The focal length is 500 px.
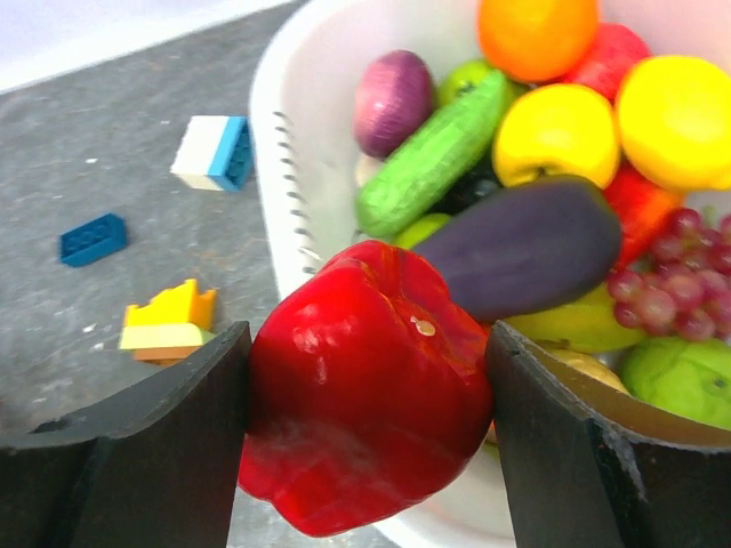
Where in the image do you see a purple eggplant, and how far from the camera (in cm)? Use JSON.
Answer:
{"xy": [523, 246], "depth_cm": 24.9}

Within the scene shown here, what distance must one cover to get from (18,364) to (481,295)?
1.530ft

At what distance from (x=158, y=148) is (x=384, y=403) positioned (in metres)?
0.496

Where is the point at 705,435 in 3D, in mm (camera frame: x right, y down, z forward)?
(46, 22, 66)

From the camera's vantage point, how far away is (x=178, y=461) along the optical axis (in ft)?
0.295

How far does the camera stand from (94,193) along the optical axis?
1.762 feet

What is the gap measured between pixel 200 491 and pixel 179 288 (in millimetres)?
340

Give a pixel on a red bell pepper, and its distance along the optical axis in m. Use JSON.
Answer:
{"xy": [369, 383], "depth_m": 0.119}

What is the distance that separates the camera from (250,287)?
1.422ft

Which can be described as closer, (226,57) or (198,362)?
(198,362)

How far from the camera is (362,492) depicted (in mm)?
130

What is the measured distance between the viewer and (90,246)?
1.600ft

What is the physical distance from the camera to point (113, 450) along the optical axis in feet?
0.223

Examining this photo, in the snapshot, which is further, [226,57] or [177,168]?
[226,57]

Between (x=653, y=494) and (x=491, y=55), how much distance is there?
0.311m

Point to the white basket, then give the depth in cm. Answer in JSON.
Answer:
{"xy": [278, 137], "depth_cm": 28.5}

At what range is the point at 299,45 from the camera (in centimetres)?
31.4

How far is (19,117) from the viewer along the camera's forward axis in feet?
2.068

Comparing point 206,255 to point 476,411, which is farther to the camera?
point 206,255

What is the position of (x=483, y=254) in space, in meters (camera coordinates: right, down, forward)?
(0.061, -0.010, 0.254)
